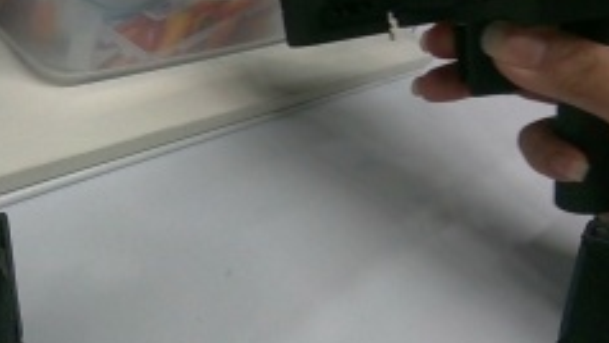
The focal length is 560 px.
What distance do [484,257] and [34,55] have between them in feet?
0.73

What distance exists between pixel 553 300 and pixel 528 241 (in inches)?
1.47

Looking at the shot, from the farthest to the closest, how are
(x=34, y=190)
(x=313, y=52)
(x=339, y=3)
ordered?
1. (x=313, y=52)
2. (x=339, y=3)
3. (x=34, y=190)

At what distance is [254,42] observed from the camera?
288mm

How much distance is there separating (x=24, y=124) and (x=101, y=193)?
3.6 cm

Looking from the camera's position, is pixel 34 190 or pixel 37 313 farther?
pixel 34 190

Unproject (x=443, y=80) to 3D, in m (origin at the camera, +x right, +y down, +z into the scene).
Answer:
(0.055, -0.036, 0.235)

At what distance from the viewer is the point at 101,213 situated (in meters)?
0.19

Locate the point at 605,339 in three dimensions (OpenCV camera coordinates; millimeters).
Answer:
(43, 24, 84)

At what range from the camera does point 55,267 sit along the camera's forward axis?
0.553 feet

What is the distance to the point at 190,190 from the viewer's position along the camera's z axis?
221 mm

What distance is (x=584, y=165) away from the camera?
0.24 metres

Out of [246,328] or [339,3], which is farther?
[339,3]

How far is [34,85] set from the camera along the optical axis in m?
0.20

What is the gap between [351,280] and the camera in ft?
0.75

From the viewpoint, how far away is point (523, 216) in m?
0.33

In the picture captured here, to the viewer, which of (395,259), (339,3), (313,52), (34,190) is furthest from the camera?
(313,52)

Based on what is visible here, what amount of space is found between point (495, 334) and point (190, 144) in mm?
155

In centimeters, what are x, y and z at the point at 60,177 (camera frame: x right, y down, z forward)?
(-8.8, 0.2, 19.1)

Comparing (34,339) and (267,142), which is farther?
(267,142)

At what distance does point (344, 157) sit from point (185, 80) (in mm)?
89

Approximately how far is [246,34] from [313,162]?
70mm

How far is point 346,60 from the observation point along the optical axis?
33.6 cm
